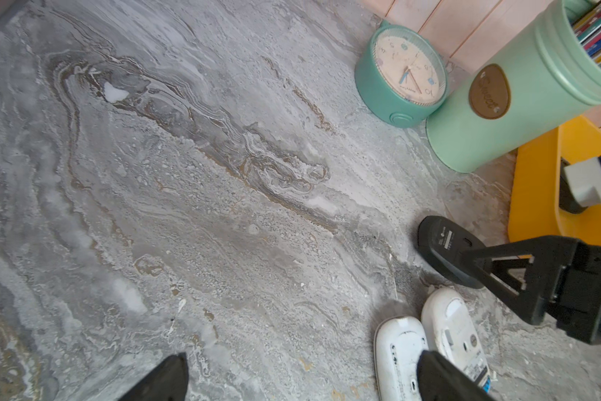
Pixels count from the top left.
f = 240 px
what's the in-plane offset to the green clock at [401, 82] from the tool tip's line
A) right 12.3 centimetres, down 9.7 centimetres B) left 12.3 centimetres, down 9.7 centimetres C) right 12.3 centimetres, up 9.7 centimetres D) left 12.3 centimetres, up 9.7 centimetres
C
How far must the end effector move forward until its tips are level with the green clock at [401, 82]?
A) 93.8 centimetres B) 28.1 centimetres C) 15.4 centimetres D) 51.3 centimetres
B
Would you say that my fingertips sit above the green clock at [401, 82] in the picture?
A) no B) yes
A
